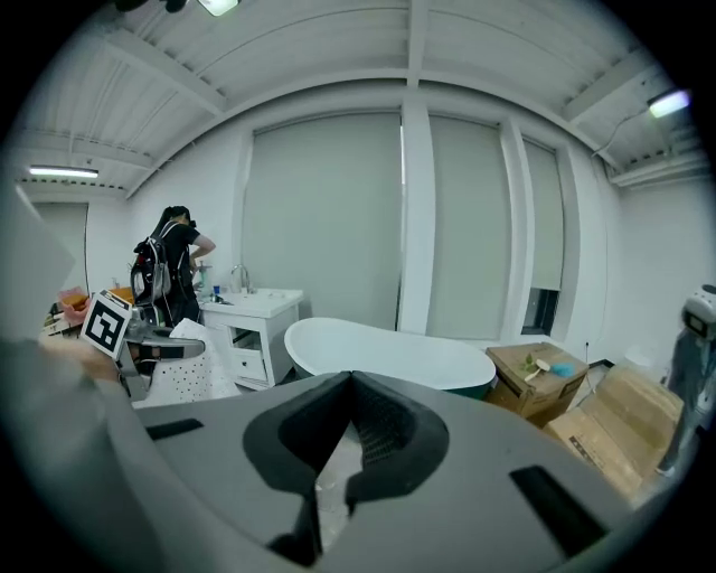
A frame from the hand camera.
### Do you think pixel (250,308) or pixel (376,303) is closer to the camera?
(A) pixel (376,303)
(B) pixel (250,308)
(B)

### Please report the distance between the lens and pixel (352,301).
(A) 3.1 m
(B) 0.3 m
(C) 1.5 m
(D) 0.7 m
(C)

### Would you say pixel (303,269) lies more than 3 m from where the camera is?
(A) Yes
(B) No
(B)

